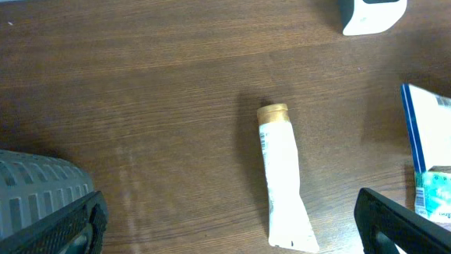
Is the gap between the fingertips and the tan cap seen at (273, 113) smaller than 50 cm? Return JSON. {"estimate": true}
